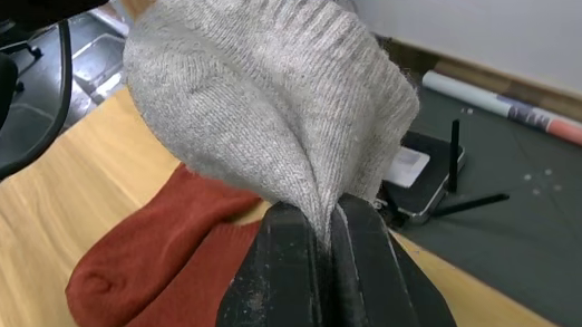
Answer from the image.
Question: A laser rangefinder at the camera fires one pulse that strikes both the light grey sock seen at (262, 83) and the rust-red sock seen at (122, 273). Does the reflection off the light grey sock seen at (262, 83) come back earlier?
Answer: yes

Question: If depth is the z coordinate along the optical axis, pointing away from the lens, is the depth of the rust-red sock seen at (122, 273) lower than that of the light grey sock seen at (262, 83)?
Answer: no

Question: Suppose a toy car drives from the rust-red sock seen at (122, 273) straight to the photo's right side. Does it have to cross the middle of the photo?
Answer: yes

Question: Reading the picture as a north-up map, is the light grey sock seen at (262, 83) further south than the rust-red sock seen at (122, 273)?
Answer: no

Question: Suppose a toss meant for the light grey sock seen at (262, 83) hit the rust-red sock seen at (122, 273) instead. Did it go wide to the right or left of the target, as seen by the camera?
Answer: left

